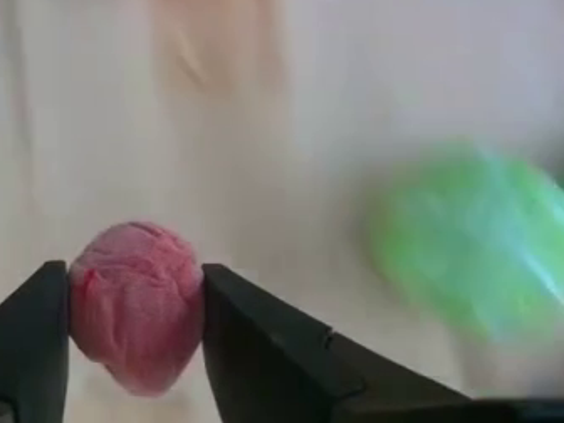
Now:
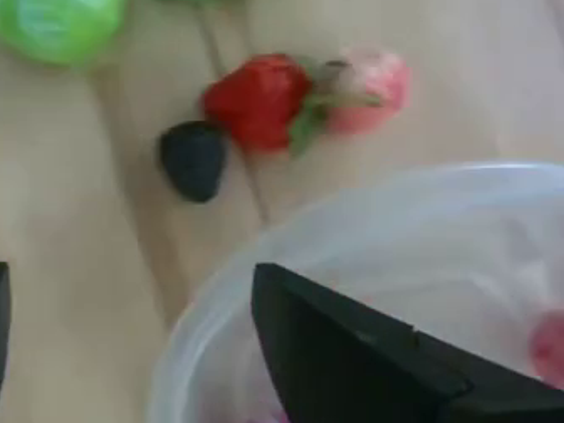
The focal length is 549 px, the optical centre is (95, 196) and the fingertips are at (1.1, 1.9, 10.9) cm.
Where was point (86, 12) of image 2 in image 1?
[555, 309]
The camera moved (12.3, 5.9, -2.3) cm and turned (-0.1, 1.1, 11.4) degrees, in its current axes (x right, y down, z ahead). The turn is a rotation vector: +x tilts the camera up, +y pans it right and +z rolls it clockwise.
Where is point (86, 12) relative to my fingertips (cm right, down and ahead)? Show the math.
Same point in image 1: (555, 309)
Lens distortion: small
Corrected for the turn = (555, 309) rotated by (0.1, -1.1, -11.4) degrees = (550, 216)
Shift in x = 550 − 86 = 464 px
Pixels from centre = 550 − 95 = 455 px
Depth = (focal length × move right − pixels from centre × move ahead) / shift = (549 × 12.3 − 455 × (-2.3)) / 464 = (6752.7 − (-1046.5)) / 464 = 7799.2 / 464 = 16.8 cm
Right of the camera = (x − centre x) × depth / focal length = (86 − 95) × 16.8 / 549 = -0.3 cm
Down from the camera = (y − centre y) × depth / focal length = (12 − 196) × 16.8 / 549 = -5.6 cm
Offset = (right, down, depth) − fingertips = (-0.3, -5.6, 16.8) − (1.1, 1.9, 10.9) = (-1.4, -7.5, 5.9) cm
Between the fingers? no
